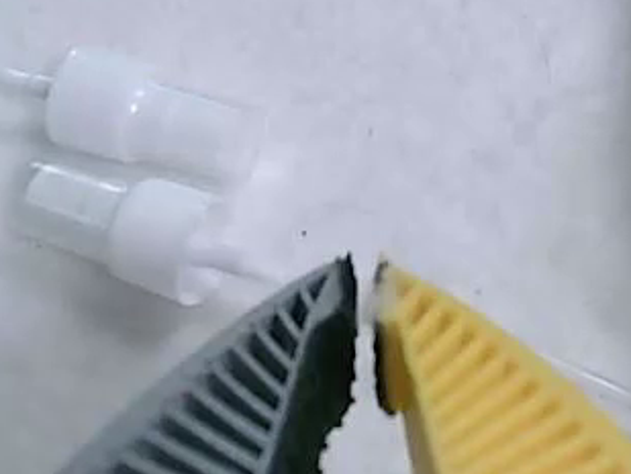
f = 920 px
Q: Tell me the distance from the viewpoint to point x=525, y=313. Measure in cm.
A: The estimated depth of point x=525, y=313 from the camera is 23.0cm.
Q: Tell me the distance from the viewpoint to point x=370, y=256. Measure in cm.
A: The estimated depth of point x=370, y=256 from the camera is 24.1cm.
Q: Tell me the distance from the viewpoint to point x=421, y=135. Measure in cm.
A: The estimated depth of point x=421, y=135 from the camera is 25.3cm.
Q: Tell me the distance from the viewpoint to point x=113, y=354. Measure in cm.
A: The estimated depth of point x=113, y=354 from the camera is 24.3cm.
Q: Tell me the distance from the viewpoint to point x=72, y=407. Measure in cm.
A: The estimated depth of point x=72, y=407 from the camera is 23.9cm.
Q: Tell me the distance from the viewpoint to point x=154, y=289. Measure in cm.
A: The estimated depth of point x=154, y=289 from the camera is 23.3cm.
